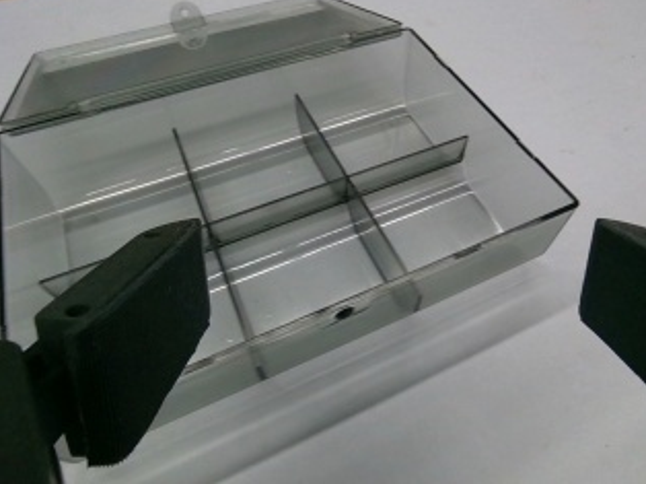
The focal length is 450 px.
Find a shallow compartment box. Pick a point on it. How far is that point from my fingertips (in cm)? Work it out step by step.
Where the fingertips would meet: pixel (406, 262), depth ≈ 11.2 cm
Shallow compartment box: pixel (274, 118), depth ≈ 22.2 cm
Forward = object depth − fingertip depth = 22.2 − 11.2 = 11.0 cm
Right of the fingertips ≈ -5.5 cm
Down from the fingertips ≈ -6.5 cm
Straight-line distance = √(forward² + right² + down²) = √(11.0² + (-5.5)² + (-6.5)²) = 13.9 cm
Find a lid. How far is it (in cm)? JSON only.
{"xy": [116, 71], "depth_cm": 25.4}
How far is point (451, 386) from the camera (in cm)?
16.0
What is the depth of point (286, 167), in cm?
21.9
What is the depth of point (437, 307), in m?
0.18
